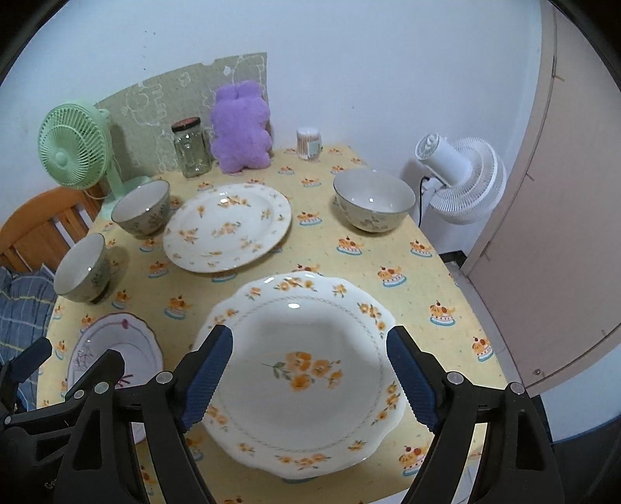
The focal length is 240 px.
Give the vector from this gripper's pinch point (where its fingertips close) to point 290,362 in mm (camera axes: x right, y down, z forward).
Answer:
(-20, 63, 104)

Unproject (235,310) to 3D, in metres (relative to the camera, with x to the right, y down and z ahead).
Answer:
(-0.080, 0.049, 0.249)

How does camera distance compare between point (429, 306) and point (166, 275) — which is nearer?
point (429, 306)

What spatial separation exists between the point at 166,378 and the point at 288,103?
628mm

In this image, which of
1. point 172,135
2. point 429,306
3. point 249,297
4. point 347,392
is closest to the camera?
point 347,392

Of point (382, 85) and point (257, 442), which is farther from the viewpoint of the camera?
point (382, 85)

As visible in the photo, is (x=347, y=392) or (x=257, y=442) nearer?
(x=257, y=442)

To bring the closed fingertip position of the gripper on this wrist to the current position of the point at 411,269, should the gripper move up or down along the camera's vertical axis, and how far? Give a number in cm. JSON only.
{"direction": "up", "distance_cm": 3.2}

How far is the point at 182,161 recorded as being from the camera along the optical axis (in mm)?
465

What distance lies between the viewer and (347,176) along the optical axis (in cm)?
36.2

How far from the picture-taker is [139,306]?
27.7 cm

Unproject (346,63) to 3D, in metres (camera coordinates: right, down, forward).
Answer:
(0.096, -0.514, 0.438)

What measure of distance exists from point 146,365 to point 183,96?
22.72 inches

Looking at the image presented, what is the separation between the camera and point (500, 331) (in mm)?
966

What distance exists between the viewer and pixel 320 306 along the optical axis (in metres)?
0.266

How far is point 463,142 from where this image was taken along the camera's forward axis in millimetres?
549

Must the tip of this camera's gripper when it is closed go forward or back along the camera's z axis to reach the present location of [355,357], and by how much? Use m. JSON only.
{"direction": "forward", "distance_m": 0.105}

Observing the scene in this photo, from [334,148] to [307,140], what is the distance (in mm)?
115

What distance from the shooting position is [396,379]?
201mm

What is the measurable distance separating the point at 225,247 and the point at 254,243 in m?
0.062

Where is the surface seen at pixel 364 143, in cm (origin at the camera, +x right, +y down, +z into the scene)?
(16.4, -36.2, 63.0)

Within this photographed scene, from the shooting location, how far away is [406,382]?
8.4cm

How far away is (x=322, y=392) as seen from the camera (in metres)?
0.213

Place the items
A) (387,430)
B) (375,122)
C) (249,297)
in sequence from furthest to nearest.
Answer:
(375,122), (249,297), (387,430)

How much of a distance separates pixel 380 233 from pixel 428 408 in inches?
13.00

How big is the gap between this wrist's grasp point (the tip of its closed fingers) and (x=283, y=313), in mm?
140

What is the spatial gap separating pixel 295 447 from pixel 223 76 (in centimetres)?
68.7
